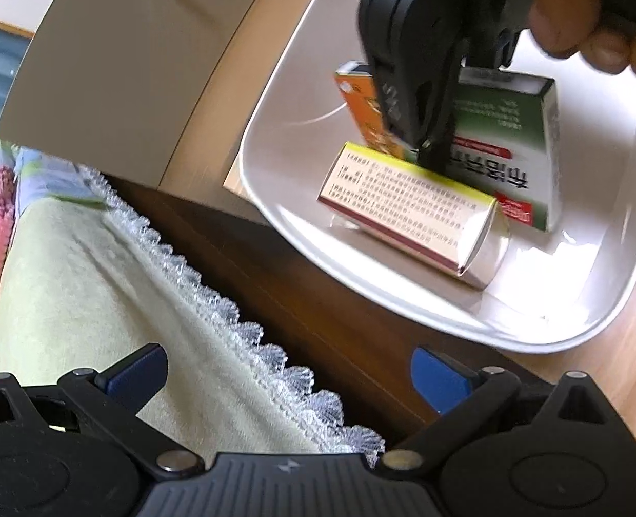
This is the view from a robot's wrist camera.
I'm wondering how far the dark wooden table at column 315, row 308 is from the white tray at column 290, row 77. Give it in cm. 37.9
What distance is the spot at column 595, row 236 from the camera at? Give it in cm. 19.4
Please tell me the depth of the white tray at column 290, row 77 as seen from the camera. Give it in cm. 23.4
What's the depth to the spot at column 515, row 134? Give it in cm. 15.0
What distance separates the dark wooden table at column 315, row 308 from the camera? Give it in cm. 56.0
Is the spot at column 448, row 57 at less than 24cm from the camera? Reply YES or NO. YES
